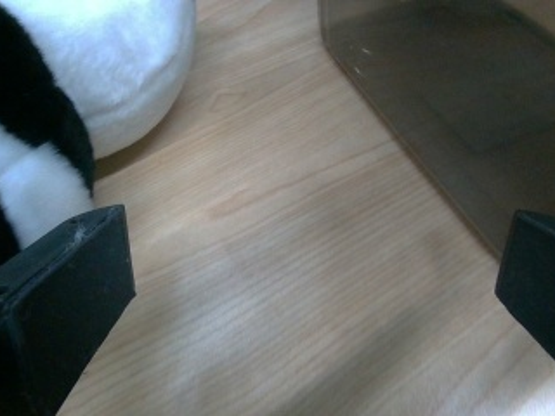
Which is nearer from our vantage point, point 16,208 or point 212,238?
point 16,208

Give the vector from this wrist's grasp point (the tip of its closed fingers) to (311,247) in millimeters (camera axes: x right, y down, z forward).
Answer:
(3, 8, 37)

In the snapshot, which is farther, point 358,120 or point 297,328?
point 358,120

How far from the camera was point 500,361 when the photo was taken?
125 millimetres

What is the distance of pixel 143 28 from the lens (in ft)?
0.42

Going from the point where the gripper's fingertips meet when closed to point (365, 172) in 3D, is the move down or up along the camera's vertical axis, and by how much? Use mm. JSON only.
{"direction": "up", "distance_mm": 24}

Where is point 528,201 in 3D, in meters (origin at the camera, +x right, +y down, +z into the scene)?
(0.100, -0.002, 0.149)

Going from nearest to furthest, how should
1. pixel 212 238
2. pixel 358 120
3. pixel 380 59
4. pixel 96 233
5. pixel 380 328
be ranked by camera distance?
pixel 96 233, pixel 380 328, pixel 212 238, pixel 358 120, pixel 380 59

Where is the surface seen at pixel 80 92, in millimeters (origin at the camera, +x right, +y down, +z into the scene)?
(-64, -38, 122)

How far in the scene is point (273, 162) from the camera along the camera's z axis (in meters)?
0.17

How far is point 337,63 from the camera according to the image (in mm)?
211

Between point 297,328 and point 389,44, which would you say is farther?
point 389,44

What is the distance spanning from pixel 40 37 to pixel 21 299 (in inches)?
3.47

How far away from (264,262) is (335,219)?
35 mm

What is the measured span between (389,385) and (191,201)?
10.4 cm

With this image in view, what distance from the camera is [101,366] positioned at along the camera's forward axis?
0.13 m

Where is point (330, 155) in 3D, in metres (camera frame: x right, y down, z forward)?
(0.025, -0.025, 0.175)

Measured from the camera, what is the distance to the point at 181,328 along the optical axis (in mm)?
135

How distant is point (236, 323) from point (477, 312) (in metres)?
0.09

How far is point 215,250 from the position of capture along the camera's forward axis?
15.1 centimetres

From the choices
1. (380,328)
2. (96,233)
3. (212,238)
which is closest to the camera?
(96,233)

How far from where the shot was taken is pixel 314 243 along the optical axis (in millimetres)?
151

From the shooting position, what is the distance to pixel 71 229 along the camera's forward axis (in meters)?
0.08

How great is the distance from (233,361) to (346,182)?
0.285 ft

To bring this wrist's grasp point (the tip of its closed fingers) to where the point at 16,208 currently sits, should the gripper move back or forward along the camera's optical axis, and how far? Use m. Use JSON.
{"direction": "back", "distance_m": 0.023}

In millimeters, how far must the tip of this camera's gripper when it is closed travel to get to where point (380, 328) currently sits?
47

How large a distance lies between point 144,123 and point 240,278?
0.07 metres
